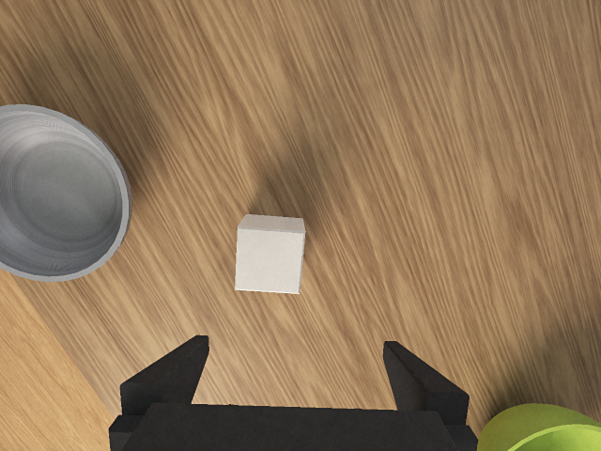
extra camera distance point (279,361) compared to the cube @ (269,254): 0.052 metres
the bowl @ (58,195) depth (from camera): 0.178 metres
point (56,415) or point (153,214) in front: point (153,214)
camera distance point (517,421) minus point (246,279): 0.033 metres
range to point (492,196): 0.190 metres
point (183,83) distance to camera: 0.171 metres
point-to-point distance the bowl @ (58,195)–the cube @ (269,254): 0.124 metres
